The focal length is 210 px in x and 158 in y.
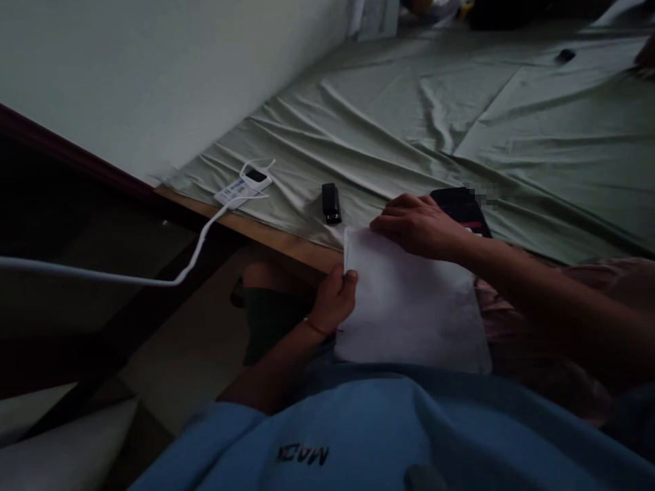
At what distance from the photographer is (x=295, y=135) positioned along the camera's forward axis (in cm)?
62.5

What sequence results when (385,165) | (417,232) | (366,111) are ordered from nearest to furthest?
1. (417,232)
2. (385,165)
3. (366,111)

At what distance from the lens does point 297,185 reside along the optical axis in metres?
0.539

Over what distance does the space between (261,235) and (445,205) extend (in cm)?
40.5

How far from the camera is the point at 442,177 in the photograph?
0.476 m

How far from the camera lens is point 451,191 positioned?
45.0cm

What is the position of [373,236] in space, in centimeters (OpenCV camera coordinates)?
(7.3, -1.9, 34.1)

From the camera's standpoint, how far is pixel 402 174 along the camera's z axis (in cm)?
49.9

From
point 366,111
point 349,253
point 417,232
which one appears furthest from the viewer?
point 366,111

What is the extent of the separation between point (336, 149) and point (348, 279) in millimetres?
468

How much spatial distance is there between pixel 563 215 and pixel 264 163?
0.681 meters

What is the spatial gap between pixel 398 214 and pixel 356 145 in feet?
1.305

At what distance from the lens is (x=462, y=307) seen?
1.081 ft

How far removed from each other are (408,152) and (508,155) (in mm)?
210

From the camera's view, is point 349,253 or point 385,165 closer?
point 349,253

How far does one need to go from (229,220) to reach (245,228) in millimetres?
60

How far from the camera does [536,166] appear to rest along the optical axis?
44.1 cm

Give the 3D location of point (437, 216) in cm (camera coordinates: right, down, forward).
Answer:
(14.0, -4.8, 27.0)

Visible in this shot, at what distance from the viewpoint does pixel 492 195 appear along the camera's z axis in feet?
1.336

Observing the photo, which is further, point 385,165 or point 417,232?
point 385,165

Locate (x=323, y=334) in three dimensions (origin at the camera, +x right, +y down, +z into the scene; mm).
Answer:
(-5, 170, 308)

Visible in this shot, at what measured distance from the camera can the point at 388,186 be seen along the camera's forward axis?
0.484 m

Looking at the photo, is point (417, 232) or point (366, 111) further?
point (366, 111)
